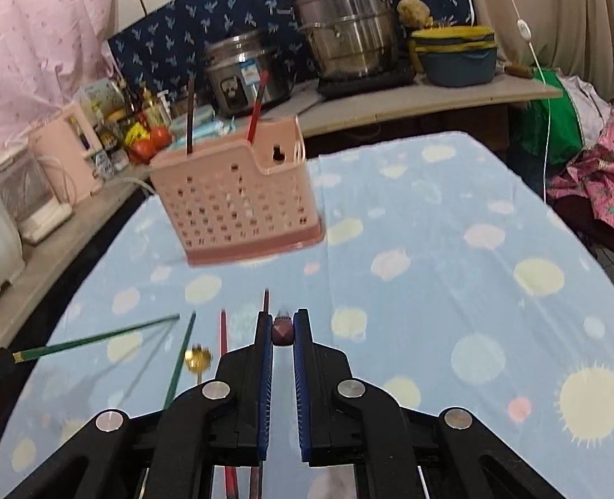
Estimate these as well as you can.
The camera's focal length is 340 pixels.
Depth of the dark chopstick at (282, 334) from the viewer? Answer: 11.6 centimetres
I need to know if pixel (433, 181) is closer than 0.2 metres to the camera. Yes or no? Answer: no
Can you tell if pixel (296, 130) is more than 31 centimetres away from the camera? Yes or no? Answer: yes
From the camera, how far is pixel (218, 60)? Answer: 93.4 centimetres
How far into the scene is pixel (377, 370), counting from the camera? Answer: 26.1 centimetres
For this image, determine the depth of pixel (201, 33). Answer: 110.6 centimetres
